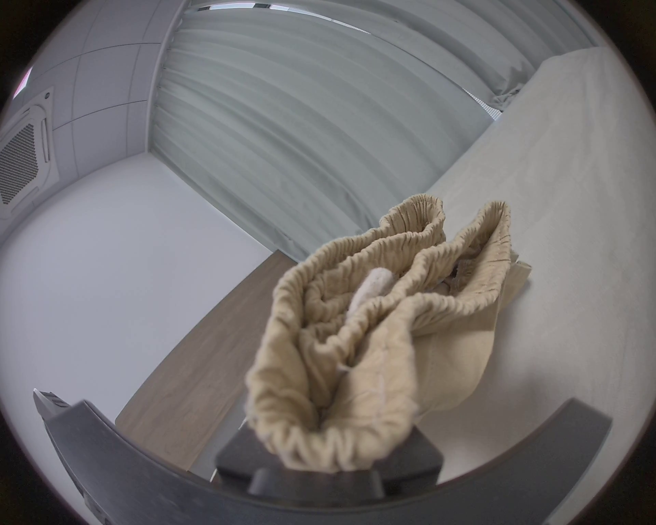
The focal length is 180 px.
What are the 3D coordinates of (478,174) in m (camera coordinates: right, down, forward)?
(0.451, -0.263, 0.391)

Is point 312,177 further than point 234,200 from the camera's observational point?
No

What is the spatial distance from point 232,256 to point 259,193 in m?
0.49

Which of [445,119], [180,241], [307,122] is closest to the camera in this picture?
[445,119]

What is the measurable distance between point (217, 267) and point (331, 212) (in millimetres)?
835

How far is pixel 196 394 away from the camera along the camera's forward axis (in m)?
0.58

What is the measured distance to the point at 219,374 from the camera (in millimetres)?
689

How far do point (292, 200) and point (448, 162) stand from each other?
91.4cm

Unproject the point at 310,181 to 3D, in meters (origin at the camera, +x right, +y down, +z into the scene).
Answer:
(-0.097, -0.479, 0.983)

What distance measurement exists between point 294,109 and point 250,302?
113.2cm

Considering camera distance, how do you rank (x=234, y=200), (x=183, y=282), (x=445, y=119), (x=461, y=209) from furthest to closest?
(x=234, y=200), (x=183, y=282), (x=445, y=119), (x=461, y=209)

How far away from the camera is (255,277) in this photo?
3.717 feet

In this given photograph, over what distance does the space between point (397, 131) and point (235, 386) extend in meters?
1.45

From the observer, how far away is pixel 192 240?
3.575 ft

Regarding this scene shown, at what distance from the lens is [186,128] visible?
3.274 feet

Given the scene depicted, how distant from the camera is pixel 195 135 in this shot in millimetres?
1016

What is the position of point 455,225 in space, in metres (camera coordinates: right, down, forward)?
(0.311, -0.091, 0.366)

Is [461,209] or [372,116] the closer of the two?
[461,209]

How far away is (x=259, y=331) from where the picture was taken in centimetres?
92.9

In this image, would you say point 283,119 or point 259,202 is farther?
point 259,202

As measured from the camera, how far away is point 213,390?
626 mm

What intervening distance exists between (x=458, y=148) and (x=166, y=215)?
6.426 feet

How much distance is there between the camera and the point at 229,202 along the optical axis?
4.111 ft
